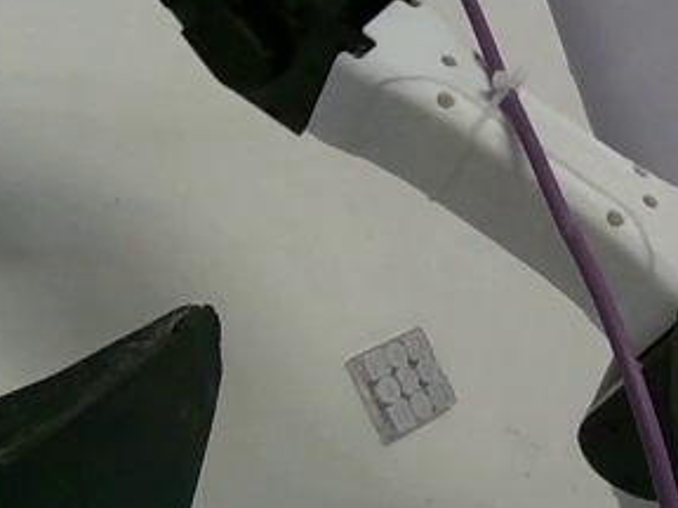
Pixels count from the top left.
the surface at (366, 186) distance from lens = 746 millimetres
camera depth of the surface at (382, 384) = 680 millimetres
the surface at (38, 396) distance from viewpoint = 111 millimetres
sensor-to-surface at (24, 245) distance = 588 millimetres
camera depth of the surface at (340, 398) = 660 millimetres
the surface at (243, 168) distance from viewpoint = 692 millimetres
range to the surface at (410, 485) = 663 millimetres
the surface at (340, 398) → the surface at (382, 384) length = 37 millimetres
